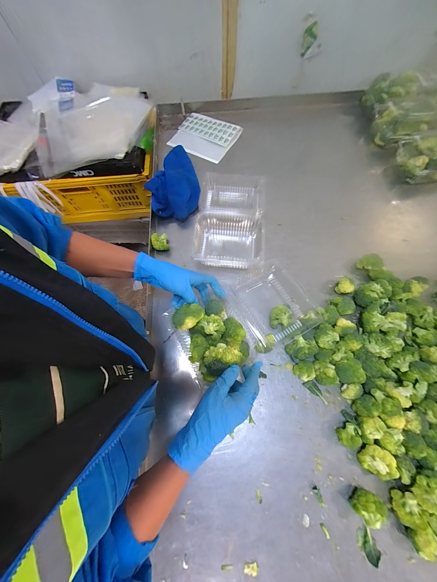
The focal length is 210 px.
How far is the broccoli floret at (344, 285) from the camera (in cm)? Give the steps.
Edge pixels: (333, 287), (355, 287)
True span ~ 5.3 cm
Span in the image = 355 - 333 = 22 px
Depth = focal length * true span / span in the image = 210 * 5.3 / 22 = 50.6 cm
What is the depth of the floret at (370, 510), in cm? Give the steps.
Edge pixels: (353, 488), (383, 524)
True span ~ 8.0 cm
Span in the image = sqrt((383 - 353)**2 + (524 - 488)**2) = 47 px
Depth = focal length * true span / span in the image = 210 * 8.0 / 47 = 35.7 cm
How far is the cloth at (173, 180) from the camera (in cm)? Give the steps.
Edge pixels: (179, 145), (180, 221)
True span ~ 23.2 cm
Span in the image = sqrt((180 - 179)**2 + (221 - 145)**2) = 76 px
Depth = focal length * true span / span in the image = 210 * 23.2 / 76 = 64.1 cm
